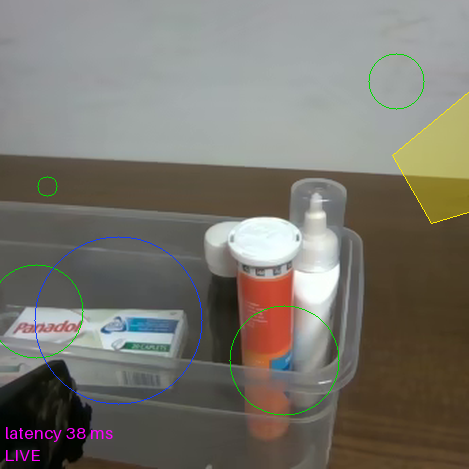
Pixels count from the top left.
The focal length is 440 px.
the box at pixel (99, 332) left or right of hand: left
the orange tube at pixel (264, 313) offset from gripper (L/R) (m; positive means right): -0.010
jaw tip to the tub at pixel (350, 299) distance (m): 0.145
